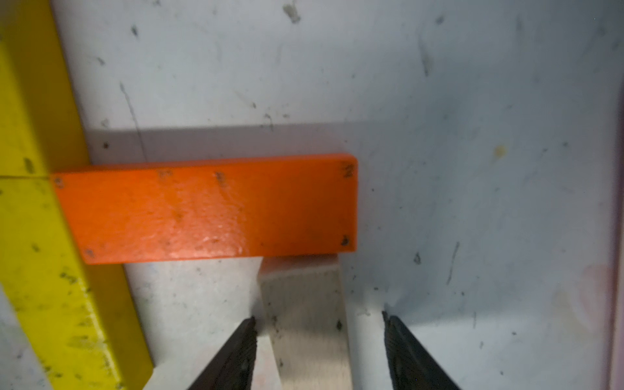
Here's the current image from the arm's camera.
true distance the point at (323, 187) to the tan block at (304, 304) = 40 mm.
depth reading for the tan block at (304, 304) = 78 mm.
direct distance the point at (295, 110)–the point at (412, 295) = 82 mm.
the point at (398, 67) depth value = 68 mm.
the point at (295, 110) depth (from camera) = 71 mm.
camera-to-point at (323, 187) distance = 65 mm.
